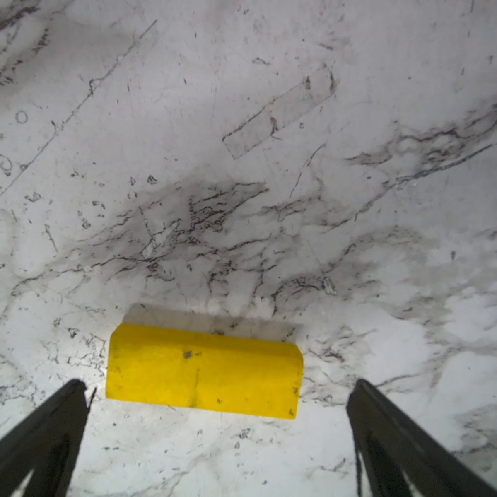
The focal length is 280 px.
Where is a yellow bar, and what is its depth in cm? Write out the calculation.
Position in the image: (176, 368)
Edges: (108, 360), (301, 383)
Apparent size = sqrt((301 - 108)**2 + (383 - 360)**2) = 194 px
Real size ~ 9.0 cm
Depth = focal length * real size / apparent size = 280 * 9.0 / 194 = 13.0 cm
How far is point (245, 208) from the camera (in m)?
0.137
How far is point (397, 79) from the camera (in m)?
0.131
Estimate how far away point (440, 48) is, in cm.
13.0
